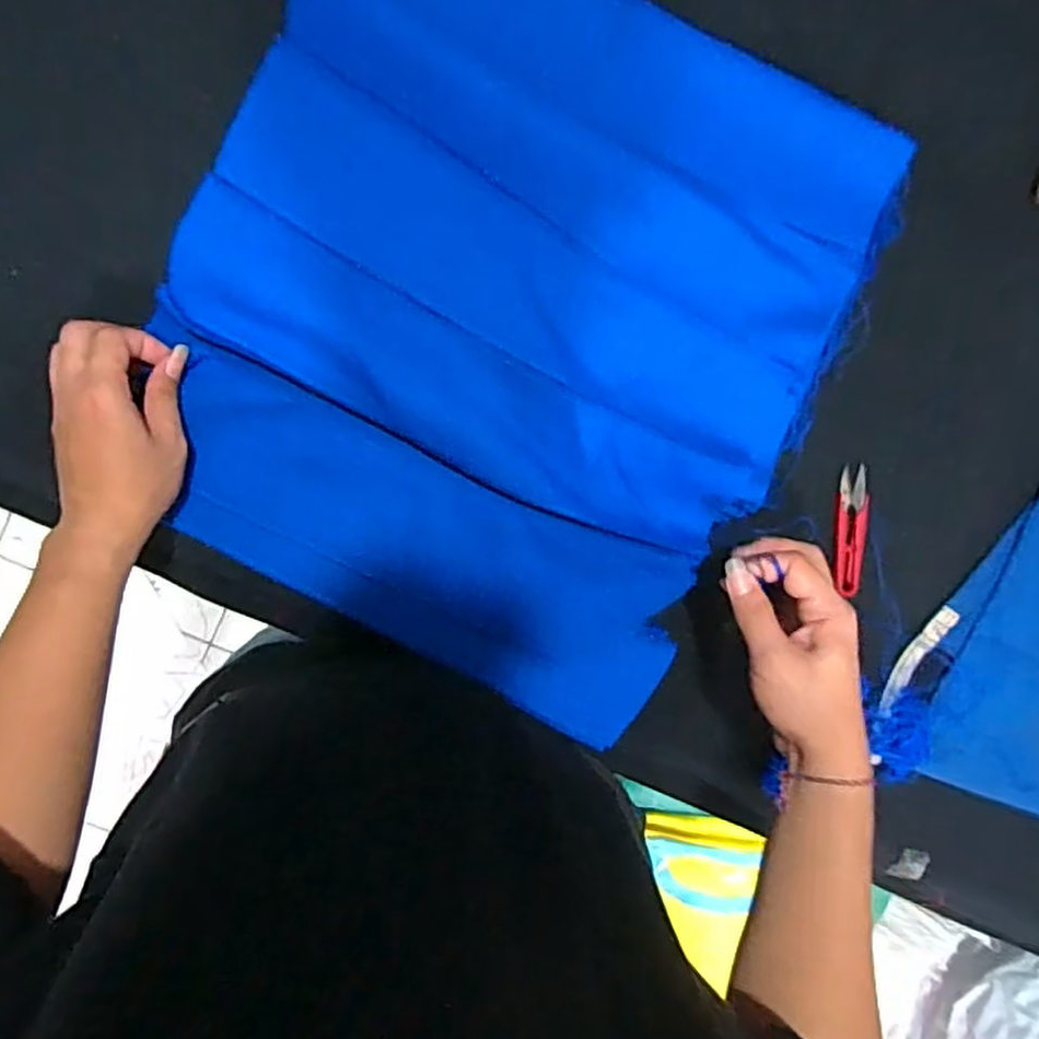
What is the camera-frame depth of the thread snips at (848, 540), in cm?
61.7
